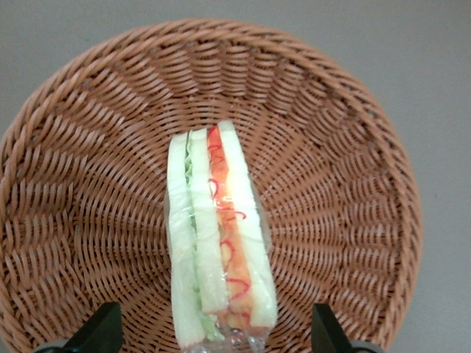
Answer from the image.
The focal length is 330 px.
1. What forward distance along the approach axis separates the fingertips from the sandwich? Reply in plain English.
In the gripper's forward direction, the gap from the tips to the sandwich measures 1.0 cm.
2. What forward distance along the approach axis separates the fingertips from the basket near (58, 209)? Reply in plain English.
In the gripper's forward direction, the gap from the tips to the basket measures 8.1 cm.
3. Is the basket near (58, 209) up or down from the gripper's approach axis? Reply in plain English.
In the gripper frame, pointing straight at the basket near (58, 209) requires the gripper to move up.
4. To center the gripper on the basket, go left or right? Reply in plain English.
For alignment with the basket, the direction of travel is left.
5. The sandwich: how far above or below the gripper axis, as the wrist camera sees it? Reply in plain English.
The vertical component of the sandwich's offset from the gripper axis, in the wrist image, is 2.7 cm up.
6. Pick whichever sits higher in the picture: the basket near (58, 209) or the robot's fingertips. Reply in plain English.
The basket near (58, 209) is higher in the picture.
